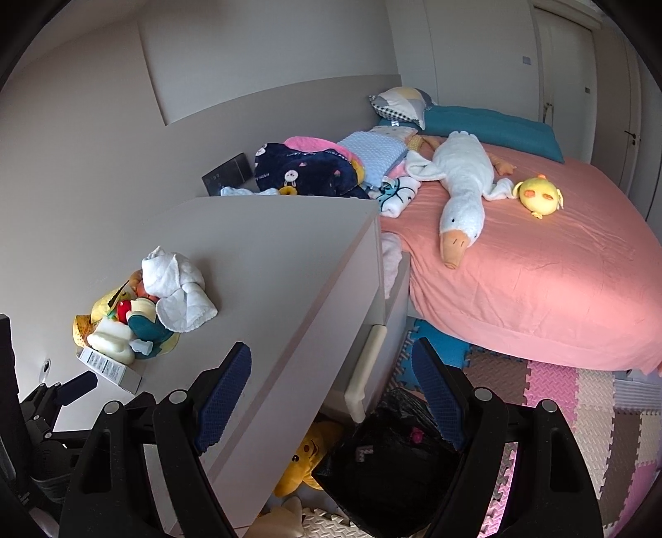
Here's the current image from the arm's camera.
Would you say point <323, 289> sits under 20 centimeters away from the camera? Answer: No.
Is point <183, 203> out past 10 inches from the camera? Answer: Yes.
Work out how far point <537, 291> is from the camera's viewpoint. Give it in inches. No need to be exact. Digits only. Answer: 23
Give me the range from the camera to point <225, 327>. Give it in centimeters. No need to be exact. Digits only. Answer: 25
